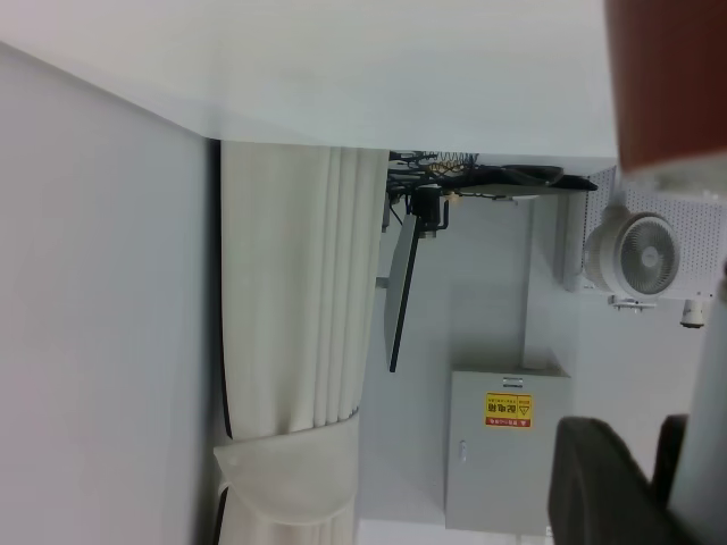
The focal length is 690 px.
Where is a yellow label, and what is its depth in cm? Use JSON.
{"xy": [509, 409], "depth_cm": 326.5}
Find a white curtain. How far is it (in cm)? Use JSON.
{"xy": [299, 341], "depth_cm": 73.7}
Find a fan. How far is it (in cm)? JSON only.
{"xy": [632, 259], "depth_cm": 283.8}
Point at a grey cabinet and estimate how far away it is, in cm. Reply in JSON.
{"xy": [506, 449], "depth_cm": 328.0}
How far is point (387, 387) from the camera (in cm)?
336.9
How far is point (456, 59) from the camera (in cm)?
33.8
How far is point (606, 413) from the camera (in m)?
3.239
